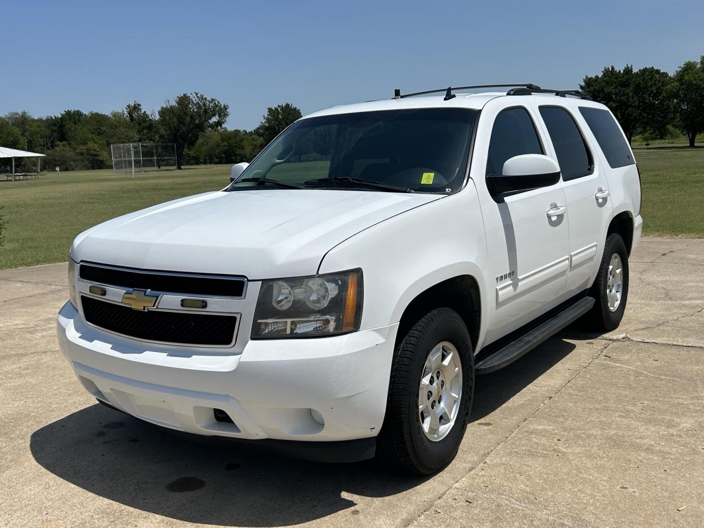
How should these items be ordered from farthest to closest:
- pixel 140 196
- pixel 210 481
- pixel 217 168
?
pixel 217 168 > pixel 140 196 > pixel 210 481

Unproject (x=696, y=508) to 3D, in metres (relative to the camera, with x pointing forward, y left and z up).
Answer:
(3.08, -1.52, -1.07)

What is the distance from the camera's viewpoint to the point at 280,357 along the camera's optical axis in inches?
111

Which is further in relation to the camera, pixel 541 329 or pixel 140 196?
pixel 140 196

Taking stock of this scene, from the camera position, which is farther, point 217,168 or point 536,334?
point 217,168

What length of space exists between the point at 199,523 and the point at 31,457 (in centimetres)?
132

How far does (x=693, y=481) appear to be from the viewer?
10.9ft

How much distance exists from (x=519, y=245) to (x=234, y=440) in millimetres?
2041

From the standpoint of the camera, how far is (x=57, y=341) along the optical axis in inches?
243

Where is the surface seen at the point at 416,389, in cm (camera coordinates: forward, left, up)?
(317, -29, -57)

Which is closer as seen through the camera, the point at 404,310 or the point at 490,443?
the point at 404,310

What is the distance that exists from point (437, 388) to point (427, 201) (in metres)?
0.94

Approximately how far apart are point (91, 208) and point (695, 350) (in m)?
21.7

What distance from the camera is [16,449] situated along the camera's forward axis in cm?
395

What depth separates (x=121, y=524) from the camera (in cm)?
308

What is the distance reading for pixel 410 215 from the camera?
3.31m

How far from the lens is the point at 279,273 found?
2875 mm

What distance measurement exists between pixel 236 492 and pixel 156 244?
124cm

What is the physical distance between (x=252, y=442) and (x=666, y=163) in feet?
141

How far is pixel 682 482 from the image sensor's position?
10.8 feet

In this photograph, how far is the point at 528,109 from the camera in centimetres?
474

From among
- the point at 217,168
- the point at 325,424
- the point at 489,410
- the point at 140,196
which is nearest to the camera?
the point at 325,424

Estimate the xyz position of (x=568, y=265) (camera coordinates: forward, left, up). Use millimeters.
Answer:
(4832, -1497, -12)
